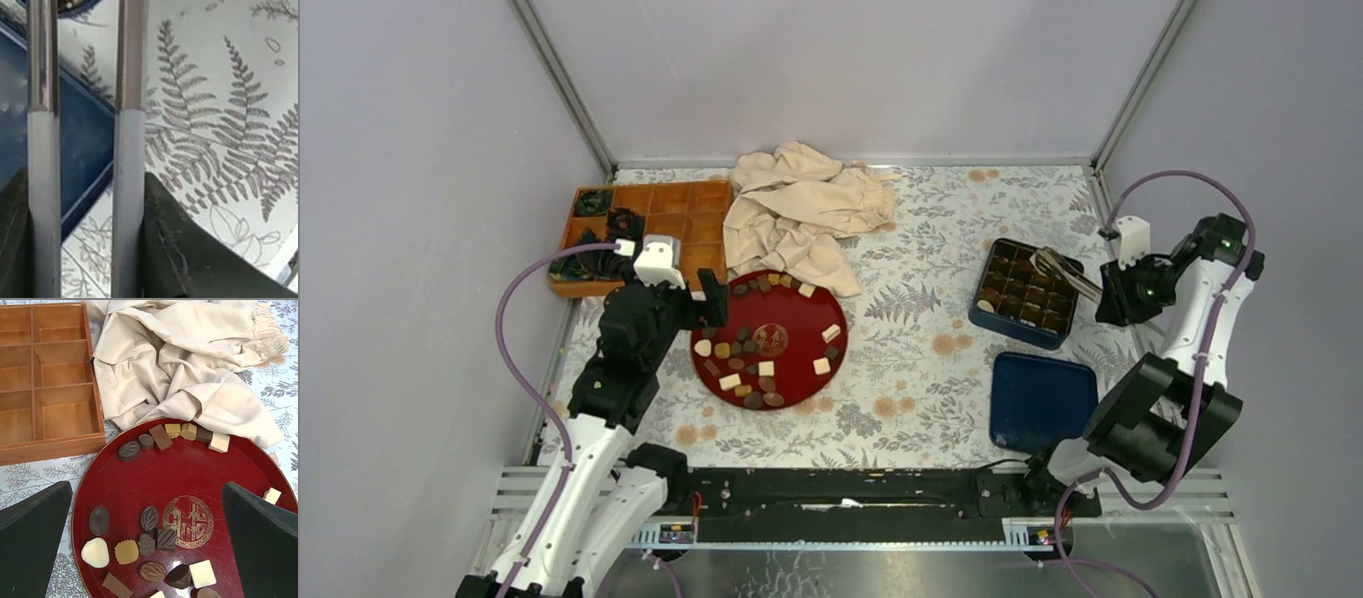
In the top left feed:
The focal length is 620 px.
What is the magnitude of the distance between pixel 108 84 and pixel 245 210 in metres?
0.10

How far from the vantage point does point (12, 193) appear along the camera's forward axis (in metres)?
0.12

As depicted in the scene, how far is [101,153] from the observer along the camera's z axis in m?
0.31

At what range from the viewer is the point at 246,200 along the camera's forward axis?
322 mm

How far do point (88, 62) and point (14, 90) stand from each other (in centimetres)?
3.8

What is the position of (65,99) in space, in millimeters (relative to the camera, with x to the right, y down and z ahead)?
(-40, -24, 296)

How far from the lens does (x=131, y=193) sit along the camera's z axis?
0.377ft

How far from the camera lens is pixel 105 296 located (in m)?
0.34

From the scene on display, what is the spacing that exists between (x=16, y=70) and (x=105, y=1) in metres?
0.05

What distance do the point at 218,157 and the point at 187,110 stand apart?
0.095 ft

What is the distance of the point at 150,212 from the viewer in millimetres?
115

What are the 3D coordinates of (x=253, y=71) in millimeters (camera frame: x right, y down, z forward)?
(49, -37, 297)

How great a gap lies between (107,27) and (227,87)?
6.4 centimetres

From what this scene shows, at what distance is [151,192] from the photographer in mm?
127

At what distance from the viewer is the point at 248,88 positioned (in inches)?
11.82

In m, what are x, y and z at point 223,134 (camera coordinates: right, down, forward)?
(0.036, -0.007, 0.308)

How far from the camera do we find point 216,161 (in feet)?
1.03
